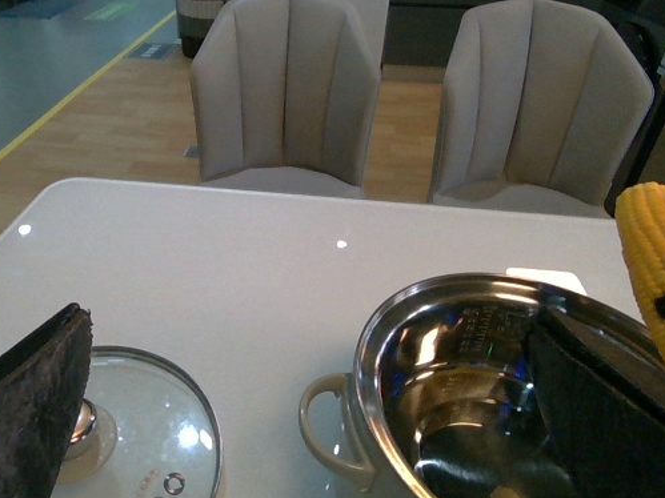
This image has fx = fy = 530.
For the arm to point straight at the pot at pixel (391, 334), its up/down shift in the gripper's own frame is 0.209 m down.
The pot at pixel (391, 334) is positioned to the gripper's right.
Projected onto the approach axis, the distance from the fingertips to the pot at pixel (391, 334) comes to 0.220 m.
